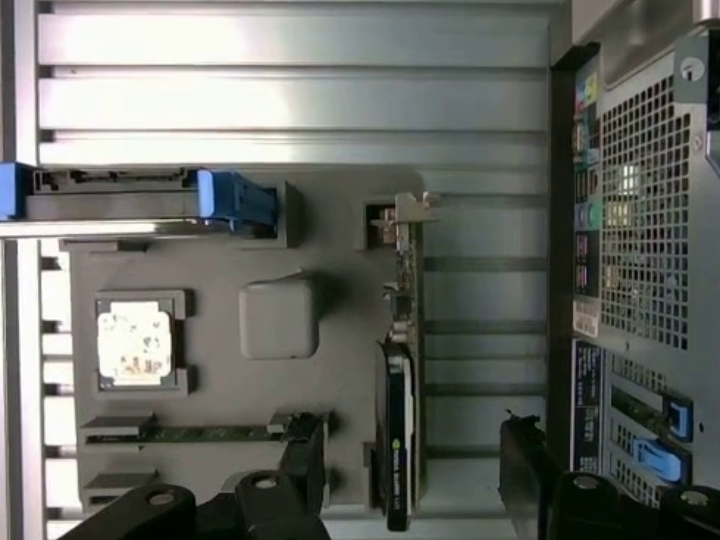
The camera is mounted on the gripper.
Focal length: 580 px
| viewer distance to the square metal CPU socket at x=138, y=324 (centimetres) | 34 |
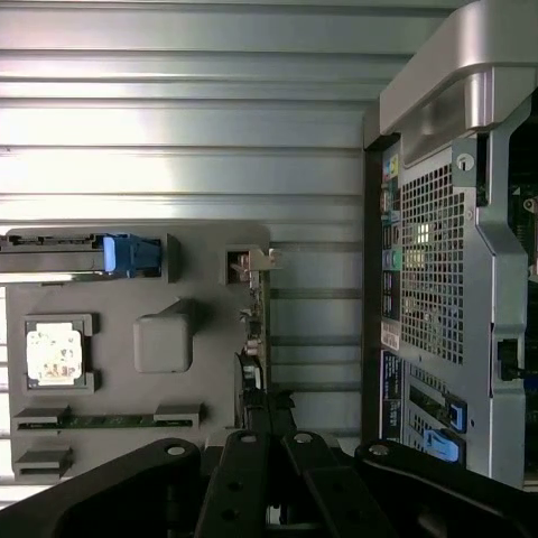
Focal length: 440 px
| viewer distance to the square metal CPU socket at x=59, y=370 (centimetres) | 35 |
